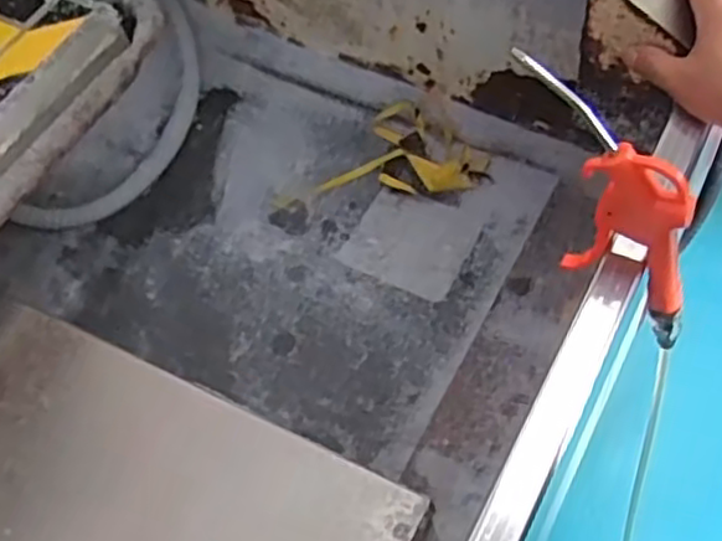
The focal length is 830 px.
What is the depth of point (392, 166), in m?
0.999
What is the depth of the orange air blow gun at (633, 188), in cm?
52.4
